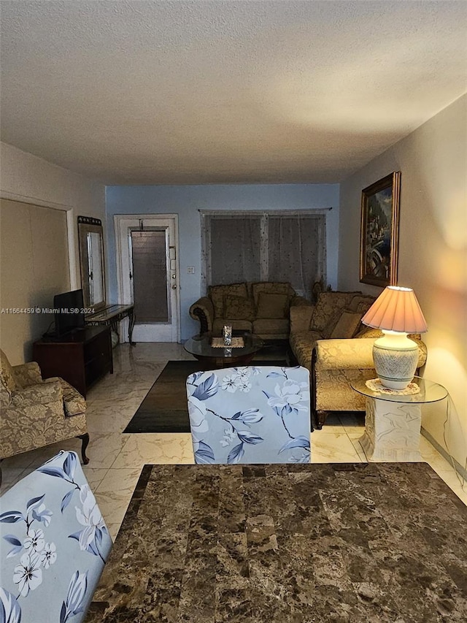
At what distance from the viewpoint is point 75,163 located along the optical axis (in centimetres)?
484

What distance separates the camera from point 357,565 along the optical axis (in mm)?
1001

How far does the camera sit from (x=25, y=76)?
7.78 feet

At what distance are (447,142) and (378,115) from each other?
1.66 ft

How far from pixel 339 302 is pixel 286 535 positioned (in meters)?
4.48

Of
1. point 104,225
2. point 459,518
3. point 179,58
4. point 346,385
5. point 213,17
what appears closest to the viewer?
point 459,518

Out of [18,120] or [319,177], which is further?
[319,177]

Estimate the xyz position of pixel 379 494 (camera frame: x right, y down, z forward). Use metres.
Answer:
(0.41, 0.52, 1.28)

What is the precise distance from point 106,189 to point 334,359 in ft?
15.6

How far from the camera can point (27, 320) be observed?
4.31 meters

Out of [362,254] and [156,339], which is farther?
[156,339]

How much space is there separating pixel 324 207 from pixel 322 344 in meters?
3.73

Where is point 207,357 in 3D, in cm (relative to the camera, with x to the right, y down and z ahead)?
(-24, 43, 420)

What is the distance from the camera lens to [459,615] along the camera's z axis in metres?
0.86

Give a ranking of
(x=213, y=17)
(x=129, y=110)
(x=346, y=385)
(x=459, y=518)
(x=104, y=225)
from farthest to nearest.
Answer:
(x=104, y=225)
(x=346, y=385)
(x=129, y=110)
(x=213, y=17)
(x=459, y=518)

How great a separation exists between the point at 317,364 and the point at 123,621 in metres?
2.95

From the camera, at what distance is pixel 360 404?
3781 millimetres

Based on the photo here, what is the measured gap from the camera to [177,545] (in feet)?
3.49

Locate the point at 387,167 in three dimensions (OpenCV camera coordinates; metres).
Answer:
(1.50, -1.40, 4.41)

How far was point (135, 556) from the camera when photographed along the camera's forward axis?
1.03m

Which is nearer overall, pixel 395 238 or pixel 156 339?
pixel 395 238

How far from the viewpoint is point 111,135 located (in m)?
3.64

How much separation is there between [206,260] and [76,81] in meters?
4.47
